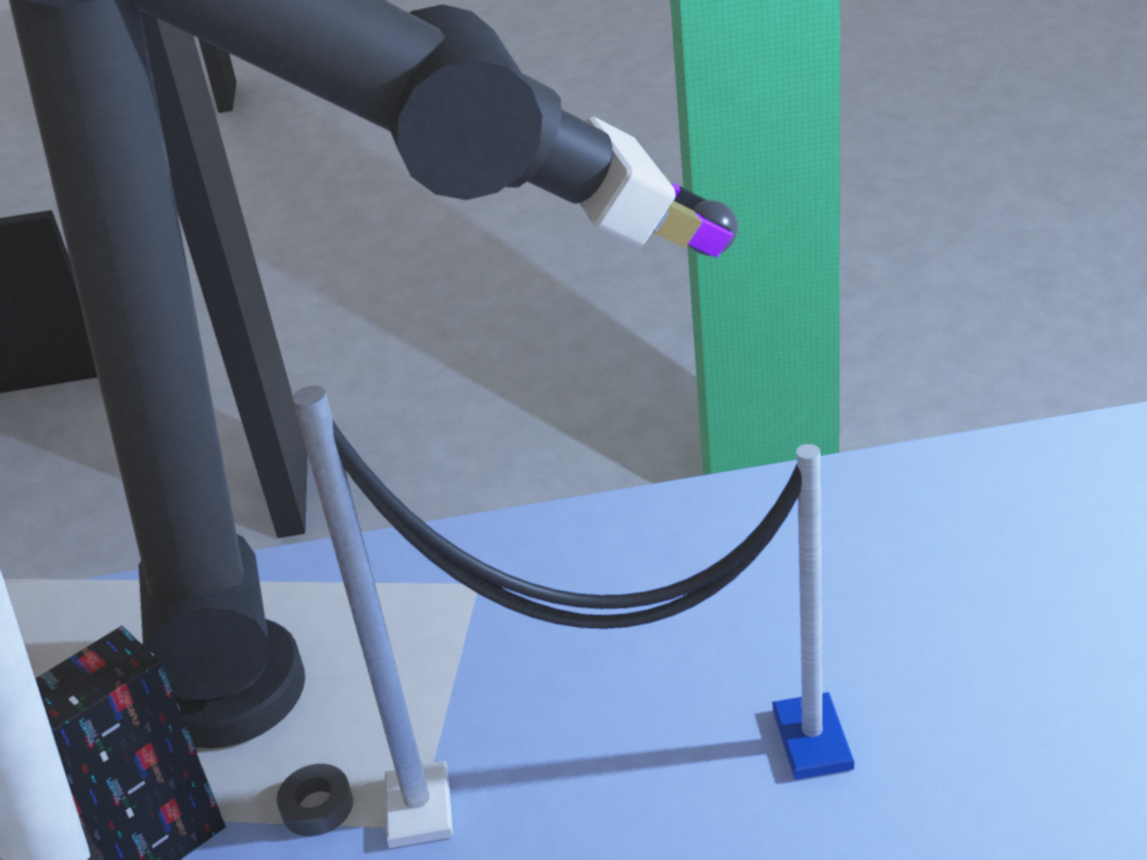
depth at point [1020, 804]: 1.2 meters
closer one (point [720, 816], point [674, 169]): point [720, 816]
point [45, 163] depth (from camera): 4.3 meters
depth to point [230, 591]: 1.3 meters
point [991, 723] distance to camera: 1.3 meters
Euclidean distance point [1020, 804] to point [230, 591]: 0.7 meters
